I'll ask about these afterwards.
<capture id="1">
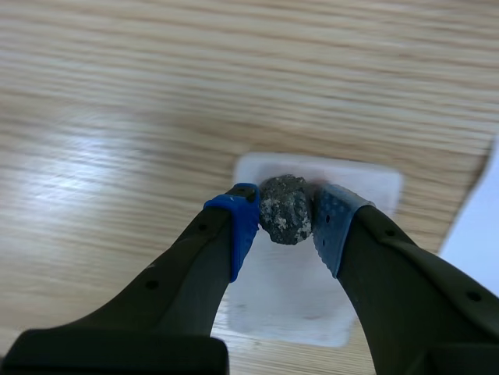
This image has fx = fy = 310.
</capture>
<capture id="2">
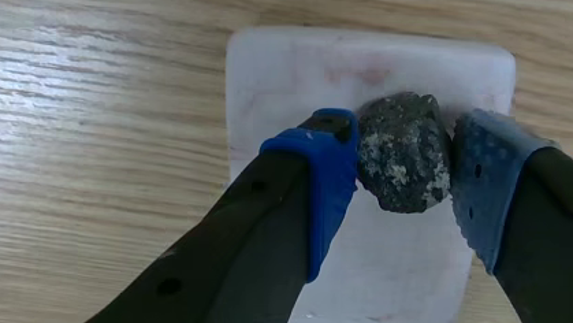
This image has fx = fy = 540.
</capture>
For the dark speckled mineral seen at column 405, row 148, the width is 2 centimeters.
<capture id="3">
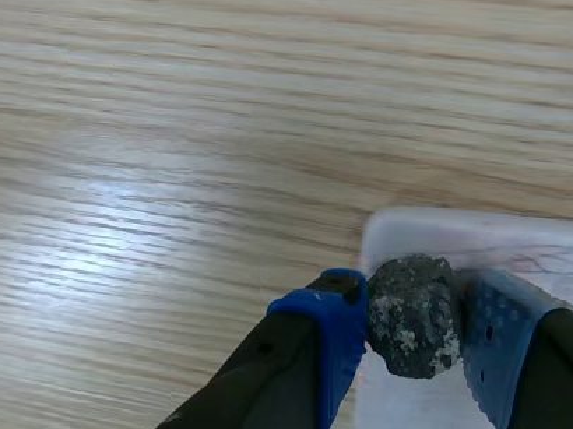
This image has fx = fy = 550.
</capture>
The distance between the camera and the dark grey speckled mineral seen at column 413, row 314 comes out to 13 centimeters.
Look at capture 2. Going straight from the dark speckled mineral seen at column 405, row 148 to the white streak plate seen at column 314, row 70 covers 3 centimeters.
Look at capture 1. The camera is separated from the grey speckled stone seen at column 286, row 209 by 13 centimeters.
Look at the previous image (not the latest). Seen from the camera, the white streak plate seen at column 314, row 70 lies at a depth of 12 centimeters.
